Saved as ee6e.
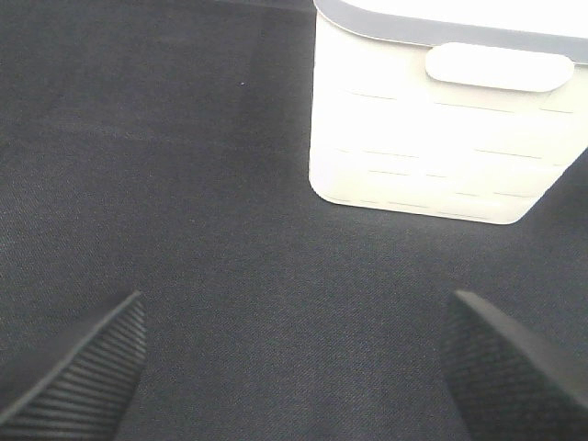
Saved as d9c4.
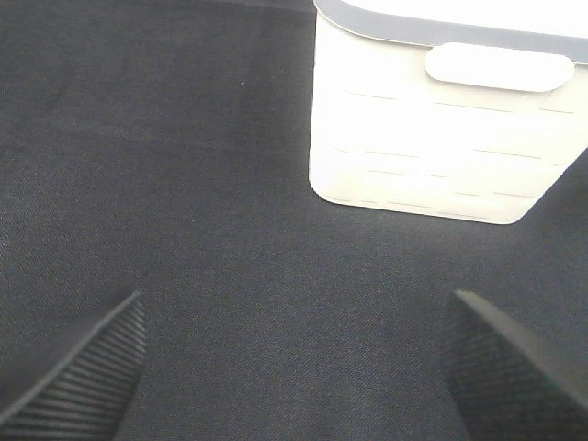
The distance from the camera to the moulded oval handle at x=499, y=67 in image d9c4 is 292 mm.
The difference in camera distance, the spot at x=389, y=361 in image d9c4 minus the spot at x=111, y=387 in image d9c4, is 264 mm.
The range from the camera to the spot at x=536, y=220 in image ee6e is 467 mm.
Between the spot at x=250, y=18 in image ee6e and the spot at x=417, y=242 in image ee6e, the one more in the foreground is the spot at x=417, y=242 in image ee6e.
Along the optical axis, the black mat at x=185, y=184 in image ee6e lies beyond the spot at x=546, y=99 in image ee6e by 139 mm.
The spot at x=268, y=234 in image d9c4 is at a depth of 429 mm.
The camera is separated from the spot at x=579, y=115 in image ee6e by 330 mm.
